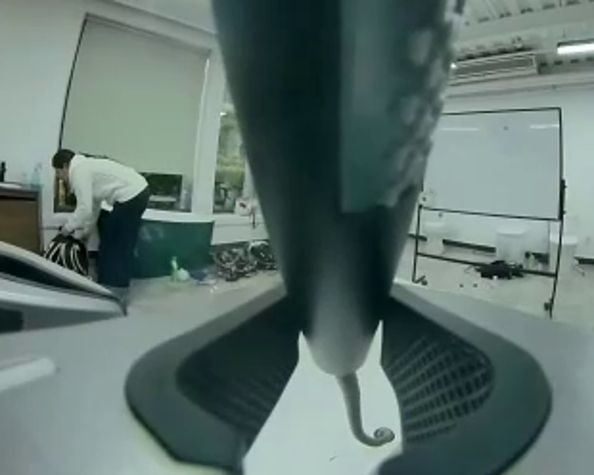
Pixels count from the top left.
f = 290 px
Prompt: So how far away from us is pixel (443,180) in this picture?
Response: 2.27m

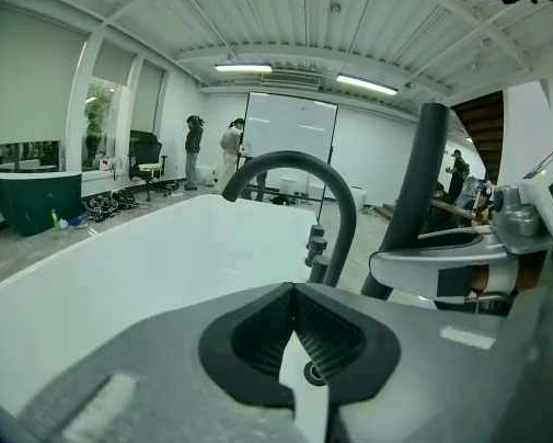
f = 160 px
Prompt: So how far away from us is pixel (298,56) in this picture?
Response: 1.92m

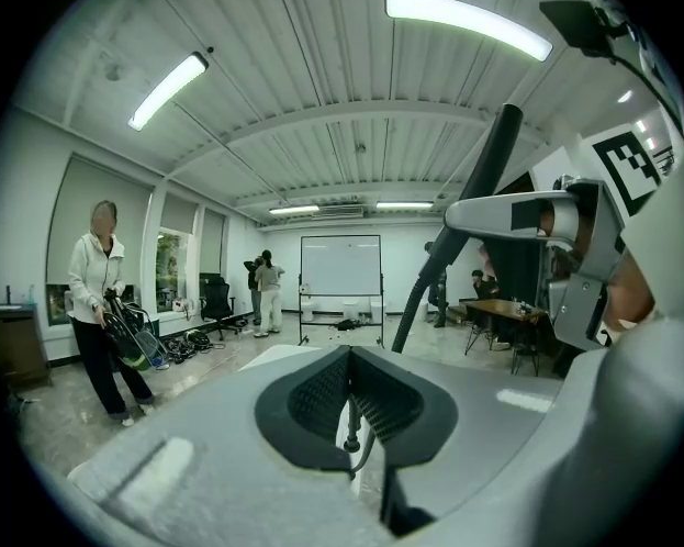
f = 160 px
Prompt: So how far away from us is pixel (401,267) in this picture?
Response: 4.11m

